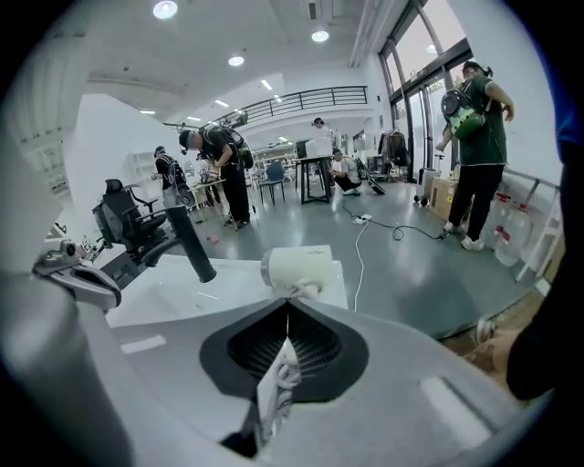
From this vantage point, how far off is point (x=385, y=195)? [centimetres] ~210.3 cm
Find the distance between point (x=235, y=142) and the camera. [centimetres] ~153.0 cm
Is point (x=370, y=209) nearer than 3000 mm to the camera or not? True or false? True
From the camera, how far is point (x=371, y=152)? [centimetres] ~406.8 cm
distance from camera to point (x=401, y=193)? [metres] ~2.125 m
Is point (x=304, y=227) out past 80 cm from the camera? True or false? True
